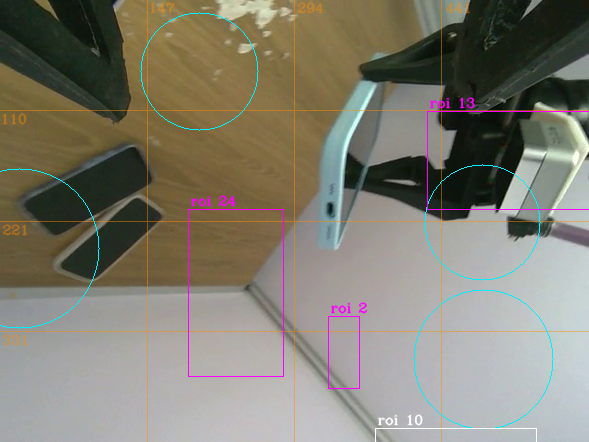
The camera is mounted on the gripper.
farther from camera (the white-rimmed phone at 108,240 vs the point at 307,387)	The point at 307,387.
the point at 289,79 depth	571 mm.
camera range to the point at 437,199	258 mm.
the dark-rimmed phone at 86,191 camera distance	443 mm.
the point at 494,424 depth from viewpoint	670 mm.
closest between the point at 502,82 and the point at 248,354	The point at 502,82.
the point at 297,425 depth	640 mm.
